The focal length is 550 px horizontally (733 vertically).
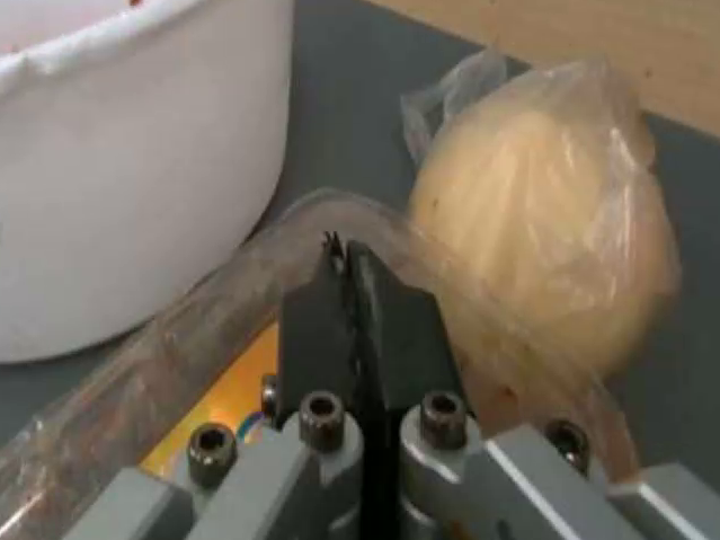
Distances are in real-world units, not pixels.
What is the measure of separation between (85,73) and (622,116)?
15.0 centimetres

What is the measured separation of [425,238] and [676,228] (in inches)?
4.45

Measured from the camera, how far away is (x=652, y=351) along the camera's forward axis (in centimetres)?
18.9

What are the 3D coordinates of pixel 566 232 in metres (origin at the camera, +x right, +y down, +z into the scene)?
(0.053, -0.007, 0.150)

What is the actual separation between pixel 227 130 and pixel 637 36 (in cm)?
24.4

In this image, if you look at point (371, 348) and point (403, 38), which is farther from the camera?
point (403, 38)

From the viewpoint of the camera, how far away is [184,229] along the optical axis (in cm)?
19.1

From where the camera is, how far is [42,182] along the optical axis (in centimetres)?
14.6

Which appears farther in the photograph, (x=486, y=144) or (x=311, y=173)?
(x=311, y=173)

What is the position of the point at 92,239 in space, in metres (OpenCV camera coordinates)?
(-0.086, -0.007, 0.167)

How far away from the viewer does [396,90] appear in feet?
0.97

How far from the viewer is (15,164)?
5.47 inches

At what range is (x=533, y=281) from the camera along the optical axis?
0.485 ft

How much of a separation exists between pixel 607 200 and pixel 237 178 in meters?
0.12

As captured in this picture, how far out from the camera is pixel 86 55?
13.3cm

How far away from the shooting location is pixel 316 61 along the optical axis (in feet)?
1.03

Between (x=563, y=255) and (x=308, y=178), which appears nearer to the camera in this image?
(x=563, y=255)

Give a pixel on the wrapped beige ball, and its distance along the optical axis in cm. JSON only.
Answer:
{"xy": [547, 210], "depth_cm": 15.0}
